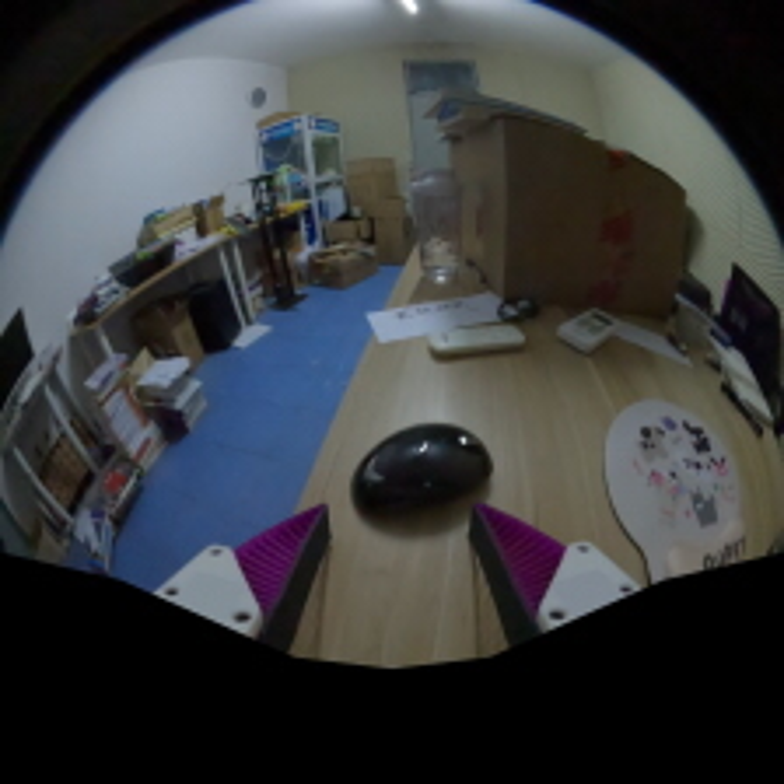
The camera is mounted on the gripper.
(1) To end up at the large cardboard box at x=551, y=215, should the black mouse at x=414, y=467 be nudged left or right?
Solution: Right.
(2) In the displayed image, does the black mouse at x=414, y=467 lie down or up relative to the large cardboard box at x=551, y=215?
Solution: Down.
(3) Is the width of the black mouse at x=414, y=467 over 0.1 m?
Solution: No.
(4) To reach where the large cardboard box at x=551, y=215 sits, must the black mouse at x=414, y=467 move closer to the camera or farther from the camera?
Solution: Farther.
